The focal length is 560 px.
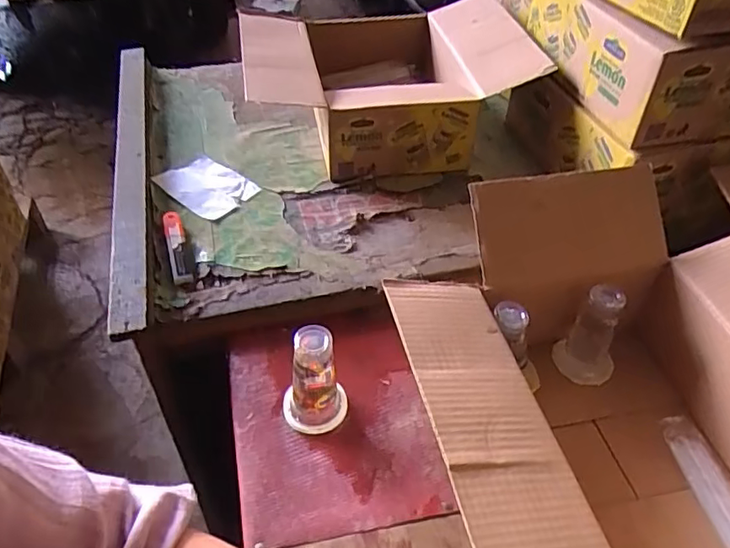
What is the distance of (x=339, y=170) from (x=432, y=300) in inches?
14.68

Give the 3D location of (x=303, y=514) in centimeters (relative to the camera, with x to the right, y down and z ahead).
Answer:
(-6.2, 24.2, 55.8)

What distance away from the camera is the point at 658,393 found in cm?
67.4

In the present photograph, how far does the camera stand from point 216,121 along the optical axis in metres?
1.007

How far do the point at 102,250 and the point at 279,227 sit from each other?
1.173 meters

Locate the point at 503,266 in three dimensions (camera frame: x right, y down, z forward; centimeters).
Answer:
(16.4, -0.8, 65.6)

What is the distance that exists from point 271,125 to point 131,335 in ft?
1.704

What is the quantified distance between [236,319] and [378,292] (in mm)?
186

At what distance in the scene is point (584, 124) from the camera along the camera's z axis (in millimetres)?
828

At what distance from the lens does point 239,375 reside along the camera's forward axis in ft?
2.228

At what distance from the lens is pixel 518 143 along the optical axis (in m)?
1.063

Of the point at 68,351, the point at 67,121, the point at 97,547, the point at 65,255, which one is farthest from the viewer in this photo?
the point at 67,121

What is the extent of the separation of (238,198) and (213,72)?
1.399 ft

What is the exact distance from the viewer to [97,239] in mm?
1769

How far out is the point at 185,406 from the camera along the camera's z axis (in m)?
0.761

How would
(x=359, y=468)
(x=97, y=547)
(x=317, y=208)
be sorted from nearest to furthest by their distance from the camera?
(x=97, y=547), (x=359, y=468), (x=317, y=208)

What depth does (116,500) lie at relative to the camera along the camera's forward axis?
31.0cm

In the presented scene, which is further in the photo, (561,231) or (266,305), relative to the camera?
(266,305)

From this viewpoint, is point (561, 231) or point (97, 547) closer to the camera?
point (97, 547)

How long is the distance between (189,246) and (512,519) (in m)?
0.553

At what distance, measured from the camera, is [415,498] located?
579mm

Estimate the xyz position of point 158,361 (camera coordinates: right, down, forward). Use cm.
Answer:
(-26.2, 11.1, 70.7)
